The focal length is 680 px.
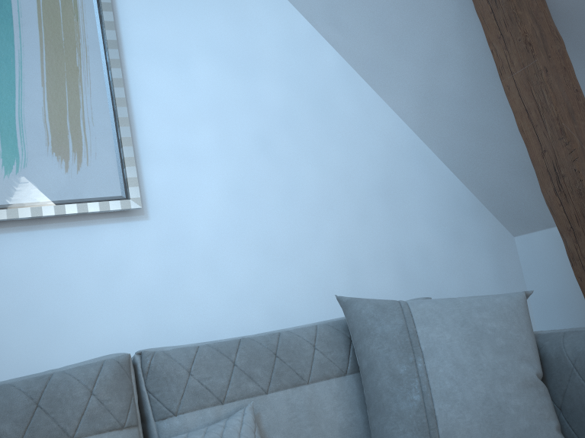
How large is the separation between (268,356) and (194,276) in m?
0.70

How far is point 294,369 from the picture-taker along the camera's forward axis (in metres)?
1.74

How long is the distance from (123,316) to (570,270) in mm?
1857

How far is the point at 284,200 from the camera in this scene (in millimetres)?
2599

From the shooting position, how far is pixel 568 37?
2.25 m

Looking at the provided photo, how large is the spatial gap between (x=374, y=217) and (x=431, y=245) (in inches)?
11.9

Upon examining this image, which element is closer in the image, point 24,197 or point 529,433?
point 529,433

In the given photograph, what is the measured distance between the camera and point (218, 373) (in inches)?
65.3

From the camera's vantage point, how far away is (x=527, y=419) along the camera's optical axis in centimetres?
158

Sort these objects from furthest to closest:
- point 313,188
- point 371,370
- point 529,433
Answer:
point 313,188, point 371,370, point 529,433

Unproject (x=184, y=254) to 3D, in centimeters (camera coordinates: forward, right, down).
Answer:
(236, -38, 13)

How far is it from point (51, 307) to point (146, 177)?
0.55m

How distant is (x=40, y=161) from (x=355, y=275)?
4.12 ft

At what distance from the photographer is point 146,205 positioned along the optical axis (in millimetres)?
2326

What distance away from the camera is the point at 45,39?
224 centimetres

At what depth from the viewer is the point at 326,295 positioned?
260 cm

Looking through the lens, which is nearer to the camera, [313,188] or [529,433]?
[529,433]

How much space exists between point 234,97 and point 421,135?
0.88m

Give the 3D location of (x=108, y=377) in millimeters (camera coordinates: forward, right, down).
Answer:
(1541, -421, 363)

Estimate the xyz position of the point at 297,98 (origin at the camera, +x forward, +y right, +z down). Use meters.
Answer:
(2.73, 0.02, -0.49)

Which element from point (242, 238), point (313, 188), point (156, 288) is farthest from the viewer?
point (313, 188)

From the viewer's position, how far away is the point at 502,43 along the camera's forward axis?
2161 mm

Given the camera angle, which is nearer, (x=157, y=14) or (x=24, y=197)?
(x=24, y=197)
